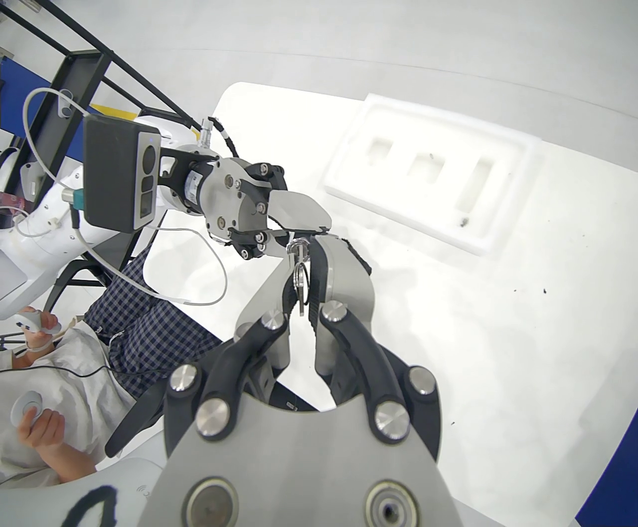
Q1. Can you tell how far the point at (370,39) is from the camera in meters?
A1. 1.212 m.

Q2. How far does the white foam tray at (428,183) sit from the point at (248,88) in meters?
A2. 0.516 m.

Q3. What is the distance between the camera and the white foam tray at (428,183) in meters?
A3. 0.409 m.

